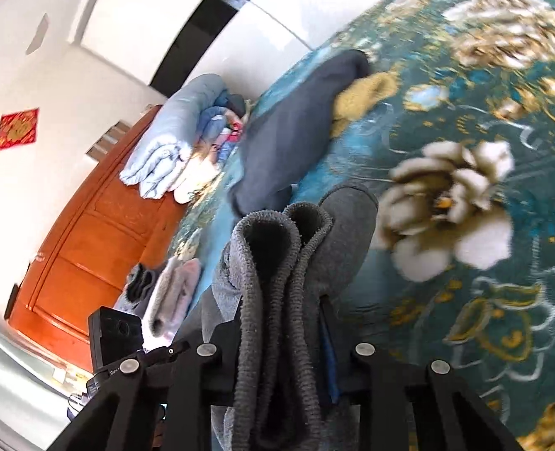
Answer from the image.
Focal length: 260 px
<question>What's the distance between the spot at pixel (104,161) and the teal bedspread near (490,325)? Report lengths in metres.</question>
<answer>1.649 m</answer>
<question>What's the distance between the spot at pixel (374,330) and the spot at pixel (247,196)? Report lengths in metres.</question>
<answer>0.354 m</answer>
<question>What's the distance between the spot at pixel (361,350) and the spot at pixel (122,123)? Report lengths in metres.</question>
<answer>1.949 m</answer>
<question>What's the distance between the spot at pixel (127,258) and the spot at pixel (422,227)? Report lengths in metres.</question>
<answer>1.157 m</answer>
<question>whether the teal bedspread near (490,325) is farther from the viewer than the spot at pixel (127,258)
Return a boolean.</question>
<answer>False</answer>
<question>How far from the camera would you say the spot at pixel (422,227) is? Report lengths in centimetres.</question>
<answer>19.8 cm</answer>
